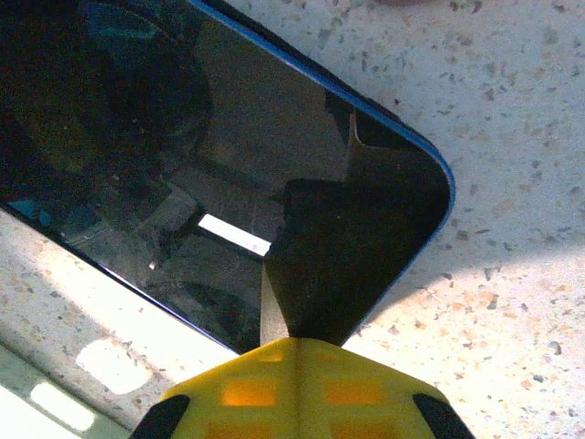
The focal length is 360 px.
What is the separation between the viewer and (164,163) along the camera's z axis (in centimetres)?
9.0

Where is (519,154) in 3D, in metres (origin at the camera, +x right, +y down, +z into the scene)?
(0.053, -0.016, 0.083)

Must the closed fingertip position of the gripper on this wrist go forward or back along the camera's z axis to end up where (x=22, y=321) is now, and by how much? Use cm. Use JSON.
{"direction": "forward", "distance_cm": 2.6}

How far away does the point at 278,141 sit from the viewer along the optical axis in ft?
0.27

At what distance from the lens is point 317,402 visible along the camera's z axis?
0.200ft

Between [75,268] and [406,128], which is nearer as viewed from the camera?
[406,128]

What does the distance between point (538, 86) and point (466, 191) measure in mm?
27

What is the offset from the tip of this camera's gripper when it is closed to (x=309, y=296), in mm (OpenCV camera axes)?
(3, -15, 1)

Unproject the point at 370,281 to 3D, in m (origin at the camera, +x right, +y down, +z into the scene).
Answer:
(0.019, 0.014, 0.089)

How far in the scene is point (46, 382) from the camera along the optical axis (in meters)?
0.12

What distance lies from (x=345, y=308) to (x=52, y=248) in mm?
90

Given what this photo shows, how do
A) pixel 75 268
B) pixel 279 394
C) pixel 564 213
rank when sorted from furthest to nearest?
pixel 75 268 > pixel 564 213 > pixel 279 394

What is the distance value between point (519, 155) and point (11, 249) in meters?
0.15

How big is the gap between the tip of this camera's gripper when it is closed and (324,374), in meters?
0.02

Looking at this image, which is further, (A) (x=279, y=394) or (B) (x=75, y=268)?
(B) (x=75, y=268)

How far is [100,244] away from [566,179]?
122 mm

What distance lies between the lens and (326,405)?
0.06 meters

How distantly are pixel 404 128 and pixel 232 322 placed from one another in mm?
69

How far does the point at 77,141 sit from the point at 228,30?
0.05 metres

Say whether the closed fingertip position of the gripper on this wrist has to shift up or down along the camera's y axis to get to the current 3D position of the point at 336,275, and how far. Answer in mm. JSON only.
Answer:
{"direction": "up", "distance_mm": 21}

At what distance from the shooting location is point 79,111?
89mm

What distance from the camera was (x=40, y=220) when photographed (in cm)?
10.2

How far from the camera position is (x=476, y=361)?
10.0 centimetres

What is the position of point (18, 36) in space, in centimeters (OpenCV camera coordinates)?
(-6.6, -4.5, 8.6)

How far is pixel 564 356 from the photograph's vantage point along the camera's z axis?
0.316 ft

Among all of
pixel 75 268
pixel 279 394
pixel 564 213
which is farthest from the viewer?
pixel 75 268
